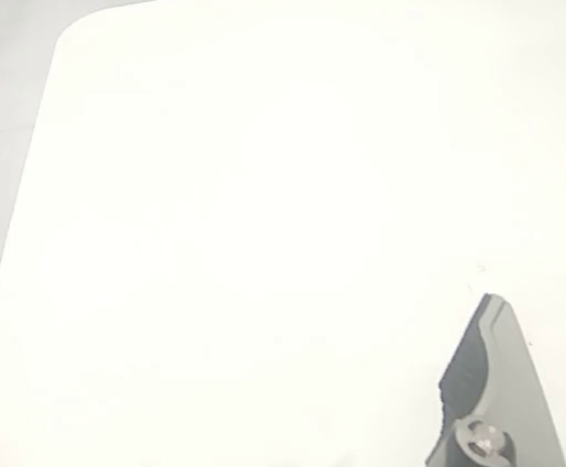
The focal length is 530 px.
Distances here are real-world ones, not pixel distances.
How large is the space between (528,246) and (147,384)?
233mm

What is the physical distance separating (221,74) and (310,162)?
0.423 ft

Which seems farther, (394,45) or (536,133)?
(394,45)

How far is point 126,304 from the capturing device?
1.021 ft

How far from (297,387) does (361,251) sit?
3.76 inches

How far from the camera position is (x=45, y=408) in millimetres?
273

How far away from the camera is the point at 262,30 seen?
0.483m

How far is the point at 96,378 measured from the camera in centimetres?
28.2

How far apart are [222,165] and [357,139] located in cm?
9.7

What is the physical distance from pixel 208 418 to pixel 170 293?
82 millimetres

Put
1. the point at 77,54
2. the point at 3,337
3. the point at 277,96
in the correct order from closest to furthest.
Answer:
the point at 3,337
the point at 277,96
the point at 77,54

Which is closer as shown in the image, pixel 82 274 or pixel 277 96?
pixel 82 274

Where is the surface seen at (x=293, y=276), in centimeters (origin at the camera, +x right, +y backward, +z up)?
(0.6, -31.9, -2.6)

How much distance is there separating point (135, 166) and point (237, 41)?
0.540 ft

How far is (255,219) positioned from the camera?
13.68 inches

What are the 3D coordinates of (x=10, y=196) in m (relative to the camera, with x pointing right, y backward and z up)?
(-0.753, -1.384, 0.108)

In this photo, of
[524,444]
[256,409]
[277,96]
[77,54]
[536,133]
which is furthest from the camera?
[77,54]

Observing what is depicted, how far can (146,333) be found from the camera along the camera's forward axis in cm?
30.0

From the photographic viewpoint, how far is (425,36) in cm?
45.9

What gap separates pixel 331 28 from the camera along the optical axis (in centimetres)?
47.8

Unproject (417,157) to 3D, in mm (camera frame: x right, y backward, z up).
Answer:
(89, -374, 51)

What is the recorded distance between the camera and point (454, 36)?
456mm

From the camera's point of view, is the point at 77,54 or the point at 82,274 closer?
the point at 82,274
